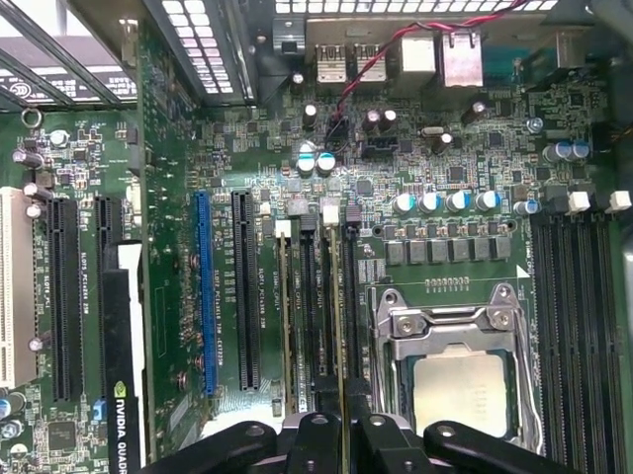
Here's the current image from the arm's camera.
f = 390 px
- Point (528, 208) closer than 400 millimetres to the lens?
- Yes.
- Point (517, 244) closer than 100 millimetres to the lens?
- No.
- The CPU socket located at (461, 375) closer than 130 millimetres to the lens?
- No.
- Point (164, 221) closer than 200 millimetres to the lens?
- Yes.
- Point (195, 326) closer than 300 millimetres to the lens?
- Yes.
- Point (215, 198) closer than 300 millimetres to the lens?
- Yes.
